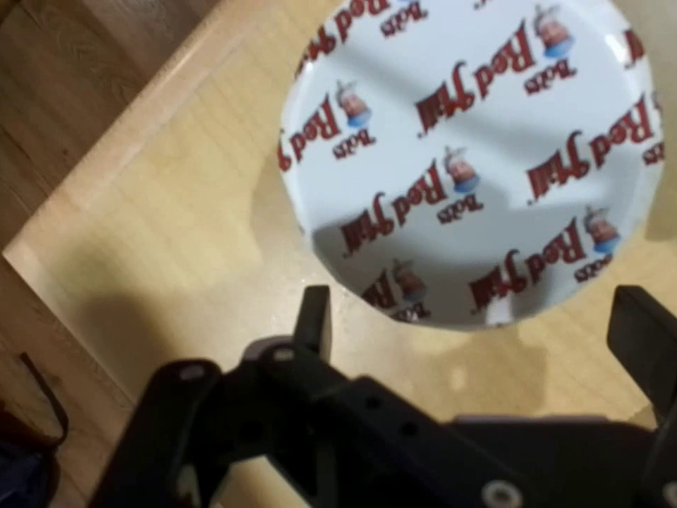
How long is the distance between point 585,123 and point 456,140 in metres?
0.031

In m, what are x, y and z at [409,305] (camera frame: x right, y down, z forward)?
(0.020, 0.015, 0.144)

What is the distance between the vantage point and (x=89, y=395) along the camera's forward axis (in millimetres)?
1323

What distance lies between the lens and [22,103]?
1.176 m

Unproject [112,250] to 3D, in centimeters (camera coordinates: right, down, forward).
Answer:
(-11.2, -0.2, 26.8)

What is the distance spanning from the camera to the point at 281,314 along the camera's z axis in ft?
0.819

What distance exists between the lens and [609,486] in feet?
0.258

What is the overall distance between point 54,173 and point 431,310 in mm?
1256

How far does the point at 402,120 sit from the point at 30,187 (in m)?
1.305

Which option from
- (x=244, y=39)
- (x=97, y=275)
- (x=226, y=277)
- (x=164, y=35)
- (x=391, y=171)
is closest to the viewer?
(x=391, y=171)

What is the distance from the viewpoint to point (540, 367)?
22.0cm

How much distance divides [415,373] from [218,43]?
171 mm

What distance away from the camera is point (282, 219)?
0.783 feet

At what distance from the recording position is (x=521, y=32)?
121mm

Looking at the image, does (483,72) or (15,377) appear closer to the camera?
(483,72)

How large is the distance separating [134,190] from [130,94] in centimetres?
96.1

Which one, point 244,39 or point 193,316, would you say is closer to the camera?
point 244,39

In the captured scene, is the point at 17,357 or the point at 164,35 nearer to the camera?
the point at 164,35

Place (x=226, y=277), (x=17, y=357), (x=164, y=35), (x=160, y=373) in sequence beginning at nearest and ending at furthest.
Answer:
1. (x=160, y=373)
2. (x=226, y=277)
3. (x=164, y=35)
4. (x=17, y=357)

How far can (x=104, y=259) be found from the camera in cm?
27.0

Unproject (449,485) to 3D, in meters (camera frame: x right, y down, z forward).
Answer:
(0.015, 0.032, 0.070)

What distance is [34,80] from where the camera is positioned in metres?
1.154

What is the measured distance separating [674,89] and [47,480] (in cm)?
160.3
